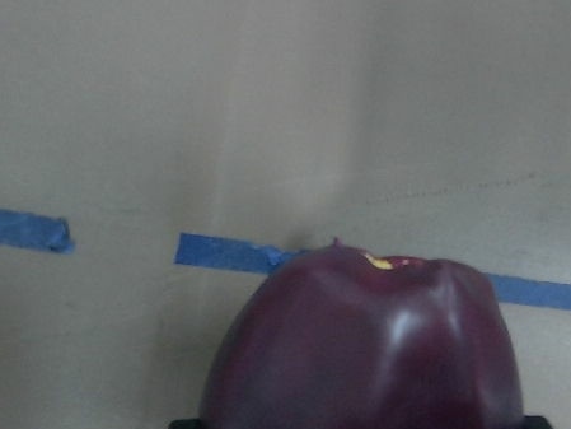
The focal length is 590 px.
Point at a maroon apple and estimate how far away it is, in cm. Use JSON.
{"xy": [363, 401], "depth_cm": 14.0}
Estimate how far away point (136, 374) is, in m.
0.177
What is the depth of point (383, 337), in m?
0.142
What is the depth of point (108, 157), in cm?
16.6
